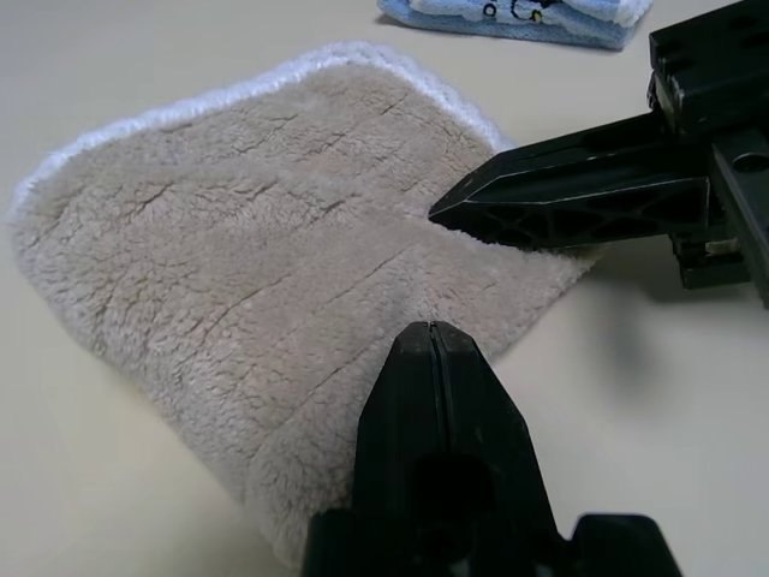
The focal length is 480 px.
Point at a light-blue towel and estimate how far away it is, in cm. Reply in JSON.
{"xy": [585, 23], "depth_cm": 26.2}
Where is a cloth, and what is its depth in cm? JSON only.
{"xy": [236, 243], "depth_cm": 18.0}
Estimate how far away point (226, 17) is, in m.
0.358
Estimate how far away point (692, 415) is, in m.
0.126
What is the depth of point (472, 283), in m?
0.187
